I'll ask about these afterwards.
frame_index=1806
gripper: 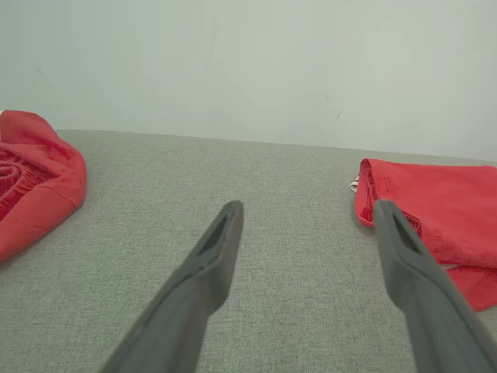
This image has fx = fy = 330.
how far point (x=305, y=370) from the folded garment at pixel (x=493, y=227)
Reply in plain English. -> Straight-line distance, point (x=305, y=370) to the folded garment at pixel (x=493, y=227): 0.199 m.
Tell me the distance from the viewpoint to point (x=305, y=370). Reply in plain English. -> In camera coordinates, point (x=305, y=370) has a depth of 0.188 m.
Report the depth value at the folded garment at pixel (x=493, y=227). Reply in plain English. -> The folded garment at pixel (x=493, y=227) has a depth from the camera of 0.254 m.
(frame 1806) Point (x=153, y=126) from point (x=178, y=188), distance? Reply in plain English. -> The direct distance between point (x=153, y=126) and point (x=178, y=188) works out to 0.410 m.
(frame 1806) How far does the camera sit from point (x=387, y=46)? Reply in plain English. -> Point (x=387, y=46) lies at roughly 0.627 m from the camera.
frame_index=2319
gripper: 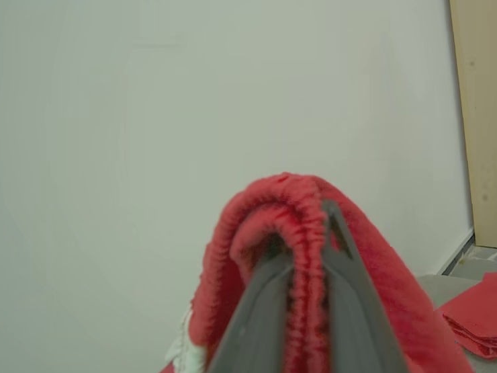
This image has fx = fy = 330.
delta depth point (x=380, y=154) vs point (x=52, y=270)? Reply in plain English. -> Relative to point (x=52, y=270), point (x=380, y=154) is further back by 0.355 m.
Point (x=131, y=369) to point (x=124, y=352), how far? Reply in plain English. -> The distance of point (x=131, y=369) from point (x=124, y=352) is about 0.027 m.
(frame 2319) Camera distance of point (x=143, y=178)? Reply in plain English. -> The distance between the lens and point (x=143, y=178) is 0.478 m.
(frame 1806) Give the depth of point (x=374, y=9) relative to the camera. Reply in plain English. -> Point (x=374, y=9) sits 0.597 m from the camera.
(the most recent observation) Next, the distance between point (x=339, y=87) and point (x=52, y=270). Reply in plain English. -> A straight line from point (x=339, y=87) to point (x=52, y=270) would be 0.589 m long.
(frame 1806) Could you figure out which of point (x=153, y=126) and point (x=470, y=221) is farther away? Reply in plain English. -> Between point (x=153, y=126) and point (x=470, y=221), the one lying at greater depth is point (x=153, y=126).
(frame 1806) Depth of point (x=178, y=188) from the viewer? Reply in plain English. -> Relative to the camera, point (x=178, y=188) sits at a depth of 0.347 m.
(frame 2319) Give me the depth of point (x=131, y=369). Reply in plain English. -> Point (x=131, y=369) sits 0.471 m from the camera.
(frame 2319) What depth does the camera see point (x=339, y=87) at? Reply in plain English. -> The estimated depth of point (x=339, y=87) from the camera is 0.696 m.
